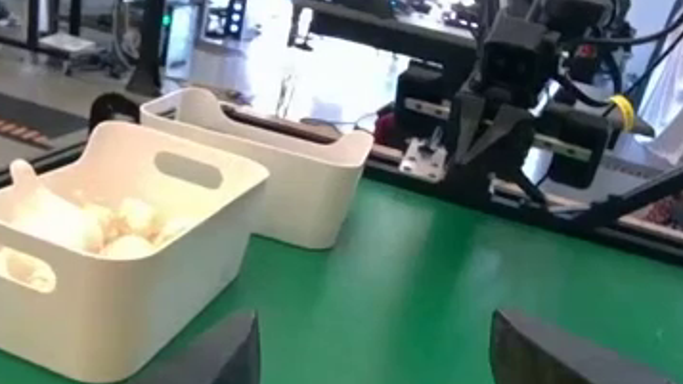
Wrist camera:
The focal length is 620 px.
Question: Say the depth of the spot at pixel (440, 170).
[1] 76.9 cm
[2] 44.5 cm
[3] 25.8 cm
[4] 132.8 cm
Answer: 1

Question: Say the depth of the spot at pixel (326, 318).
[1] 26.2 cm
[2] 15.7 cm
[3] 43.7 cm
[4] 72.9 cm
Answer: 3

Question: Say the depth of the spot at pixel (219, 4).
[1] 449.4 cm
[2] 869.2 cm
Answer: 1

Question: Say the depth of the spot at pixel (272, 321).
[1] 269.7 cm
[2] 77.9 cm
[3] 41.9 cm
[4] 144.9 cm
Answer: 3

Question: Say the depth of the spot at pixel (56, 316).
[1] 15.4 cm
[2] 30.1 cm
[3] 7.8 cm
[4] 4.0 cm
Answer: 2

